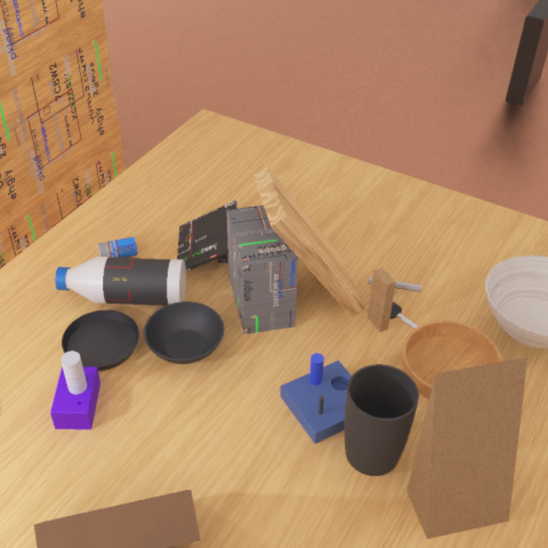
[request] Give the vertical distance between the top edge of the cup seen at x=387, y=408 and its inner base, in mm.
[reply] 100 mm.
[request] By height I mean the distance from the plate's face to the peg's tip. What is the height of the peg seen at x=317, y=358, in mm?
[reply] 38 mm.
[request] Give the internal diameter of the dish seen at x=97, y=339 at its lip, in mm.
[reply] 92 mm.
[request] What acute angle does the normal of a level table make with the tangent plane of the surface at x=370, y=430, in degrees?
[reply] 1 deg.
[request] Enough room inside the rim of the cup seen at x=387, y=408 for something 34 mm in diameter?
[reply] Yep.
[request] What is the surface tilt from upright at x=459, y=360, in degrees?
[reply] 90 deg.
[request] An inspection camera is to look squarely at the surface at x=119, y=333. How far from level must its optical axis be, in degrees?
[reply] 90 deg.
